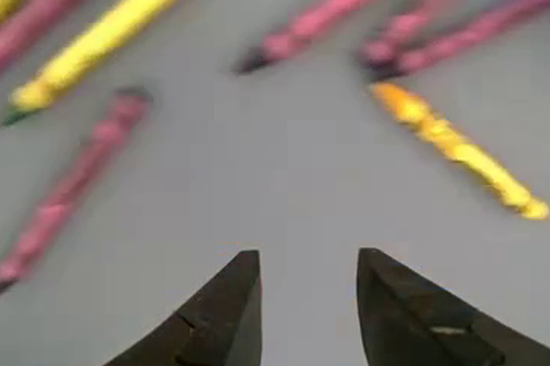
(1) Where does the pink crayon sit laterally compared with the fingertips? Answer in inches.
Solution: left: 3 inches
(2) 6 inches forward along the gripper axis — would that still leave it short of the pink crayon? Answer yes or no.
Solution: no
